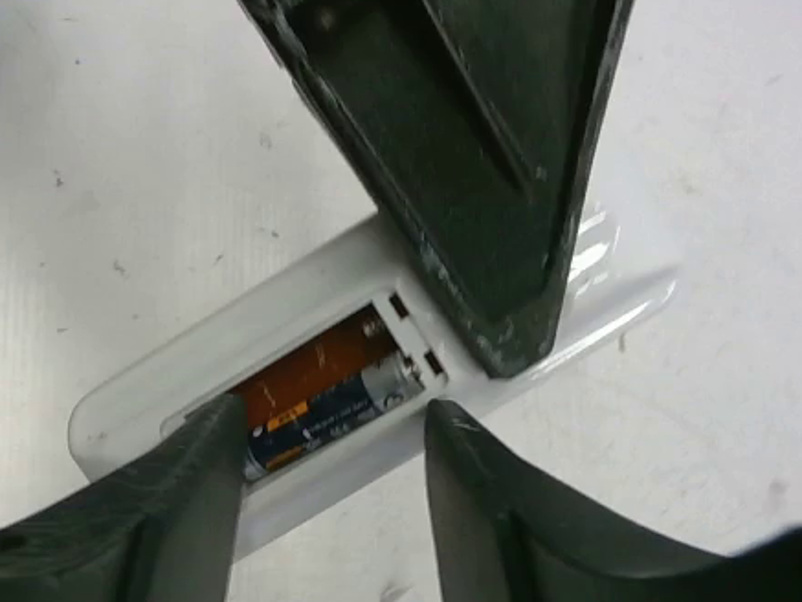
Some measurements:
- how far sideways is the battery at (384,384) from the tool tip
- 0.011 m to the right.
